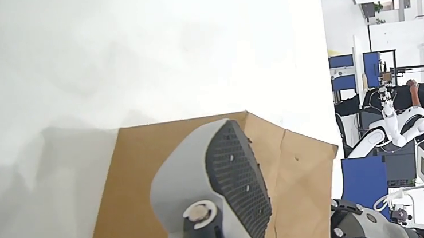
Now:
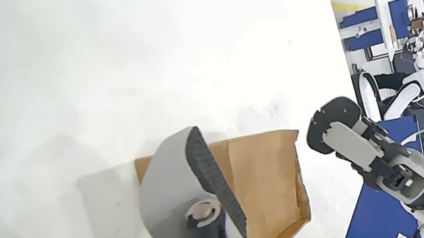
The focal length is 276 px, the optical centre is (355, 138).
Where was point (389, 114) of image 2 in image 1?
[353, 154]
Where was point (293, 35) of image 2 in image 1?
[298, 60]
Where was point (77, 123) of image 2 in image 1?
[147, 87]
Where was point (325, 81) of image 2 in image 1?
[317, 108]
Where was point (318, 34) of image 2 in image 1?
[315, 65]
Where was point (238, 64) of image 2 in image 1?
[260, 73]
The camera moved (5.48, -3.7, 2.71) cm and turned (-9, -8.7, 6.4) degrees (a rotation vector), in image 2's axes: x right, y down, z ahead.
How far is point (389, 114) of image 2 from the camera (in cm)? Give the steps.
Same point in image 1: (353, 154)
Lens distortion: small
Without the rotation = (353, 154) rotated by (9, 8.7, -6.4) degrees = (395, 108)
Disparity in x = 395 − 389 = 6 px, too small to triangulate
Depth by eye ≈ 274.2 cm
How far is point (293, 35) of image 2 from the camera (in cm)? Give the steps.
Same point in image 1: (298, 60)
Lens distortion: small
Without the rotation = (298, 60) rotated by (9, 8.7, -6.4) degrees = (328, 18)
Disparity in x = 328 − 293 = 35 px
Pixels from centre = 328 − 355 = -27 px
Depth = (focal length × move right − pixels from centre × move ahead) / disparity = (276 × 5.48 − (-27) × 2.71) / 35 = (1512.48 − (-73.17)) / 35 = 1585.65 / 35 = 45.3 cm
